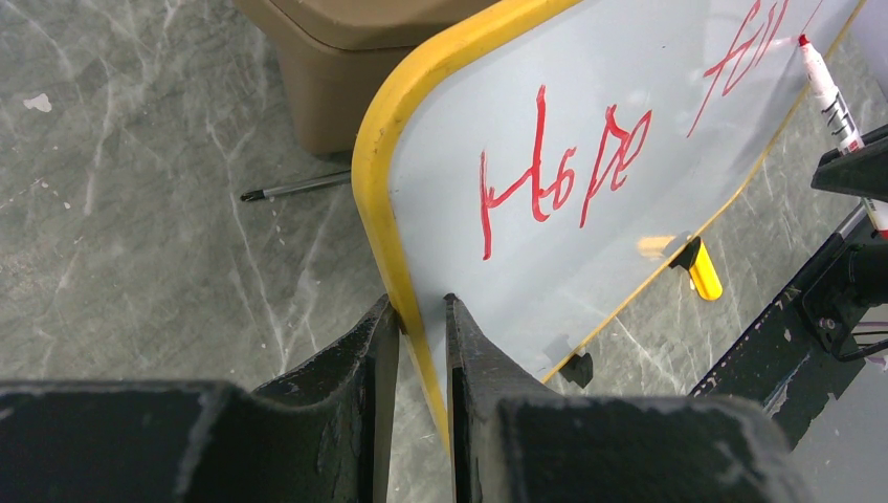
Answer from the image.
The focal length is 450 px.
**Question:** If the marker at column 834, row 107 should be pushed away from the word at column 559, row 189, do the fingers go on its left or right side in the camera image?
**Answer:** left

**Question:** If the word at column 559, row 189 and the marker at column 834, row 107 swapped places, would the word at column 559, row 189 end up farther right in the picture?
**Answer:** yes

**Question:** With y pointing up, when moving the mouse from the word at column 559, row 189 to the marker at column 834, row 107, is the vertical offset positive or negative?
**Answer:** positive

